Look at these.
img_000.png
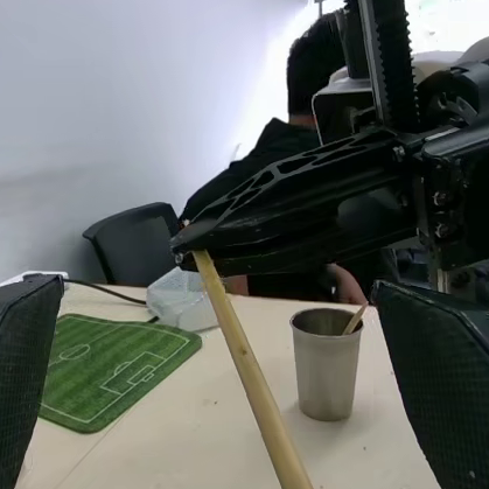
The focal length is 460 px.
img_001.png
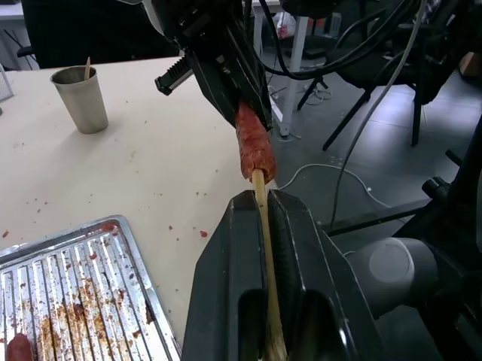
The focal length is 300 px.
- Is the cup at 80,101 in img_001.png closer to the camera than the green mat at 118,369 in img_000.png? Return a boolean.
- True
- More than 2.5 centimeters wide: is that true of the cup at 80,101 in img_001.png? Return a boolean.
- True
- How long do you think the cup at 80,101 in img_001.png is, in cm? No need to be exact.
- Approximately 10 centimeters.
